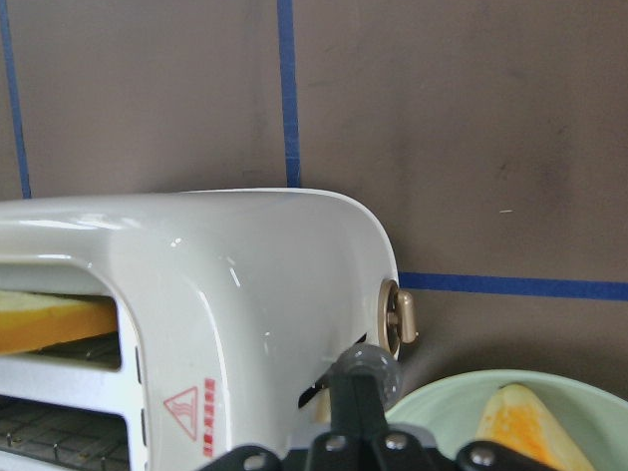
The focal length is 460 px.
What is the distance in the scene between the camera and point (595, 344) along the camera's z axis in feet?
0.81

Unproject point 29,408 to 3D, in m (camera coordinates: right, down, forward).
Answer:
(-0.139, 0.085, 0.226)

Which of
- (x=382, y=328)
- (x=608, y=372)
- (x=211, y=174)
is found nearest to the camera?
(x=382, y=328)

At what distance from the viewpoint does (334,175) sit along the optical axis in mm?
286

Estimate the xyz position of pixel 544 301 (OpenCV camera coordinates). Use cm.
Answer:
(12.6, 3.6, 25.3)

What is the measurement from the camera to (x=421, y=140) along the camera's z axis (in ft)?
0.86

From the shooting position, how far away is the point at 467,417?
273 mm

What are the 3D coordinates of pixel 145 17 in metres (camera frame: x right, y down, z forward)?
(-0.115, -0.149, 0.317)

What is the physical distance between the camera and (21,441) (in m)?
0.20

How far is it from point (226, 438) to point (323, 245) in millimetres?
83

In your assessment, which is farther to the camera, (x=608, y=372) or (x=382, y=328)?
(x=608, y=372)

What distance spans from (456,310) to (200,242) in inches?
7.14

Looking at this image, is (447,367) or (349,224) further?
(447,367)

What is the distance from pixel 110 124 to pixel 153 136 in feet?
0.13

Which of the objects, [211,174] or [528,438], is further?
[211,174]

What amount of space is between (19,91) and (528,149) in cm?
38.0

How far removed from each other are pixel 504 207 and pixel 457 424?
0.13 metres

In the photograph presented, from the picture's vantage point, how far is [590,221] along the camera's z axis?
23.8cm

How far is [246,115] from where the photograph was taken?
0.30 m

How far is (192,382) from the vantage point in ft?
0.46

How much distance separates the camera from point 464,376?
252 millimetres

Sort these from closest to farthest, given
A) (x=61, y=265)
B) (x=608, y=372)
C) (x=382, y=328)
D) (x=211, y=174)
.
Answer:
(x=61, y=265), (x=382, y=328), (x=608, y=372), (x=211, y=174)
